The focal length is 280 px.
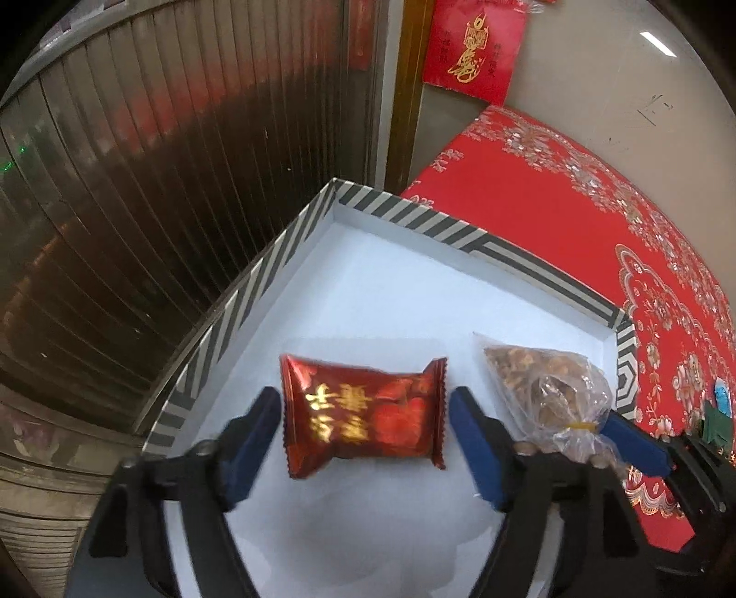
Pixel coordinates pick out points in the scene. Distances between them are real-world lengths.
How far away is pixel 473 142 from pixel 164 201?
1.163ft

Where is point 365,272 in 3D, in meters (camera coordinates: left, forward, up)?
(-0.001, 0.169, 0.027)

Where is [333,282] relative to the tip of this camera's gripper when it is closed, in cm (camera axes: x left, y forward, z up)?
(1.8, 3.4, 5.5)

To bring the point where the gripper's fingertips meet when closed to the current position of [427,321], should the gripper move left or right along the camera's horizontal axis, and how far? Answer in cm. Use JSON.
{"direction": "right", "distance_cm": 3.6}

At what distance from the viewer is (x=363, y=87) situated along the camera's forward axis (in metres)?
0.402

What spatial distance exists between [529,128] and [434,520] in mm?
540

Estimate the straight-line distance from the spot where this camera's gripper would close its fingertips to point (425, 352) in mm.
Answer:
40

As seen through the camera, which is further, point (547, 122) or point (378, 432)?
point (547, 122)

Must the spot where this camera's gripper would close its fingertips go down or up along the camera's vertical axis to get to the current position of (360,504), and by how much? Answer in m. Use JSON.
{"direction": "down", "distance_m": 0.052}

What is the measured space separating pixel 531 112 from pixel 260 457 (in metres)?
0.662

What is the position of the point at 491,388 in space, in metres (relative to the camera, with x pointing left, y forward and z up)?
(-0.069, 0.138, -0.039)

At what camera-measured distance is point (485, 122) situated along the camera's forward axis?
31.8cm

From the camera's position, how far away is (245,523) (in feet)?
0.329

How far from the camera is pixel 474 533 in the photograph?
10.2 cm

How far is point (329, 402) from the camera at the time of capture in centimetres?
11.1

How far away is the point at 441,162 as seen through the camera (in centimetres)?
24.0

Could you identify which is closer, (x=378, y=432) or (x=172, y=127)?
(x=378, y=432)

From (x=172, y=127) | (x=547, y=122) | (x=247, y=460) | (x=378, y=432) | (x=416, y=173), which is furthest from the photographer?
(x=416, y=173)

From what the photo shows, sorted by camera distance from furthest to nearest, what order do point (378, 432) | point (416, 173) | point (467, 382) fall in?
point (416, 173) → point (467, 382) → point (378, 432)

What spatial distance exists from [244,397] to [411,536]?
0.108 meters

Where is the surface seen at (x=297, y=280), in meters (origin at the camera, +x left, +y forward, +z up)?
(0.039, 0.163, 0.021)

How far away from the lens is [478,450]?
3.22 inches

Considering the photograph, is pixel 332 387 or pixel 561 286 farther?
pixel 561 286

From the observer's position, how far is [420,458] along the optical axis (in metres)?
0.121

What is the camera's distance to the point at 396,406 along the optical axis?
11.1 cm

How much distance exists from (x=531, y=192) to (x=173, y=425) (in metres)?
0.344

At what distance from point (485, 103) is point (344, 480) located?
2.110ft
